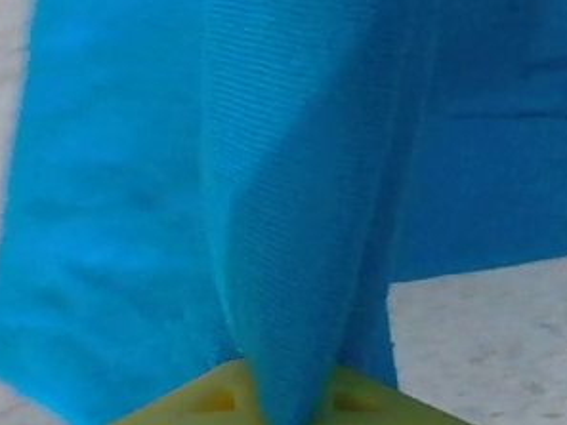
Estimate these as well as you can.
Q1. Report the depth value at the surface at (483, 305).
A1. 25.0 centimetres, roughly.

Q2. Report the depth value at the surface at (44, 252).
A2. 19.7 centimetres, roughly.

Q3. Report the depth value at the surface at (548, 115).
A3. 24.6 centimetres, roughly.

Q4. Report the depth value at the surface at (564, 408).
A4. 26.1 centimetres, roughly.

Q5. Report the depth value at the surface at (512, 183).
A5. 24.4 centimetres, roughly.

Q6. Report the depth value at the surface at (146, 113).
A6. 19.2 centimetres, roughly.

